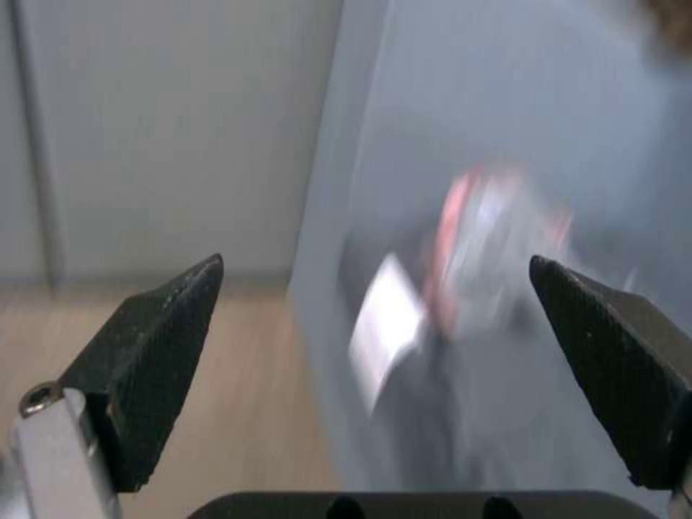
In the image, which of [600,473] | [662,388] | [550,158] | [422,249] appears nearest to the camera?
[662,388]

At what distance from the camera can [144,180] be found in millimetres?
588

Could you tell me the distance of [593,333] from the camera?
0.091 meters

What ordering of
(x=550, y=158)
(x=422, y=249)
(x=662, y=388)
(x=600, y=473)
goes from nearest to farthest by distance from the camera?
(x=662, y=388), (x=600, y=473), (x=422, y=249), (x=550, y=158)

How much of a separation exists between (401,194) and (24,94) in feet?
1.751

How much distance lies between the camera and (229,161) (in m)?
0.627

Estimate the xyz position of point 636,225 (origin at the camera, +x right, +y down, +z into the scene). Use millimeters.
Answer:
(617, -51, 744)

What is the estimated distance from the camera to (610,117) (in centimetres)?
65.7

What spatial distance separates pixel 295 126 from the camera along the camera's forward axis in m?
0.638

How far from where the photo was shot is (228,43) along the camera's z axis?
526mm

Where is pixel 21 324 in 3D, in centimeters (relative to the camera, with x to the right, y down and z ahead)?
(-52.6, 8.1, 55.9)

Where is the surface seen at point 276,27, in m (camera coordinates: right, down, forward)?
(-0.110, -0.265, 0.538)

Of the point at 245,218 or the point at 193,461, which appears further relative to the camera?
the point at 245,218

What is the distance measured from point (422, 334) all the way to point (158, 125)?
1.554 ft

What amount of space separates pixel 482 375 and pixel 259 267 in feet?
1.864

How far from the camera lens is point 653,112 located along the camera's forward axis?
69.3 centimetres

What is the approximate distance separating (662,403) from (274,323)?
699mm

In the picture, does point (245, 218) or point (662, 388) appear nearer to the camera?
point (662, 388)

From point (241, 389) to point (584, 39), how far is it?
0.717 m

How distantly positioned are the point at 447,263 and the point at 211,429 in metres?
0.415

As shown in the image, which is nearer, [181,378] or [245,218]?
[181,378]

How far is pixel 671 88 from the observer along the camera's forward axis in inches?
26.67

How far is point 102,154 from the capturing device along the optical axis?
543mm
